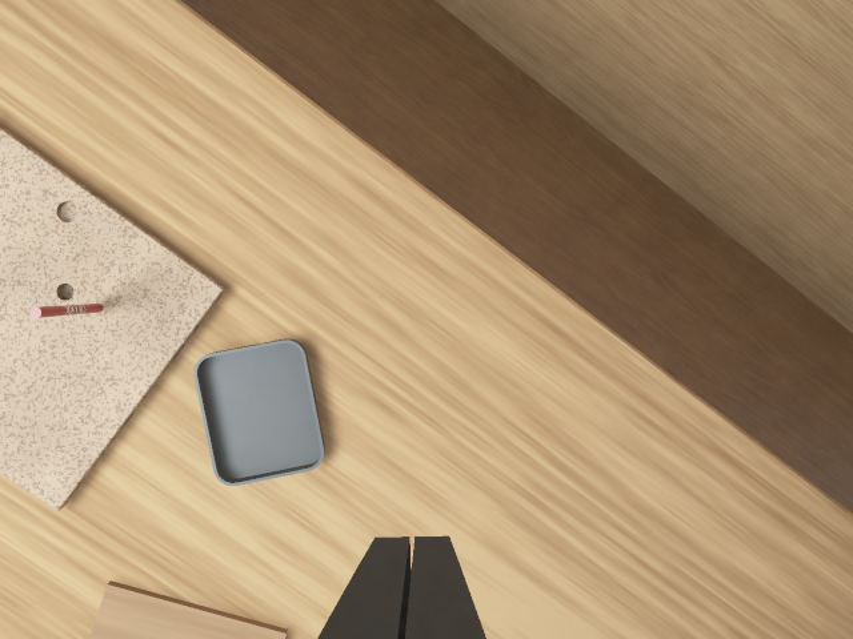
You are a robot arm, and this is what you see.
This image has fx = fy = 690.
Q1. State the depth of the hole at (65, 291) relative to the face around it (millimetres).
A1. 7

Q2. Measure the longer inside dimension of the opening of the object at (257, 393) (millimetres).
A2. 65

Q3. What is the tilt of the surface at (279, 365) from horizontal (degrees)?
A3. 0

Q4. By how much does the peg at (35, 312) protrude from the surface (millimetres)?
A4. 64

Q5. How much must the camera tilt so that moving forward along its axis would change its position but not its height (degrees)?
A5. 85

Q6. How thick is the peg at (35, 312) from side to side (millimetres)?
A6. 5

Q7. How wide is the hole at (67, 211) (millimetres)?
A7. 10

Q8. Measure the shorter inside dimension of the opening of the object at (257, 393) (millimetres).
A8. 53

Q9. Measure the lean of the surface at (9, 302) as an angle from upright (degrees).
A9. 90

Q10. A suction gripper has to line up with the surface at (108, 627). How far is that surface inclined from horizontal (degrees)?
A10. 0

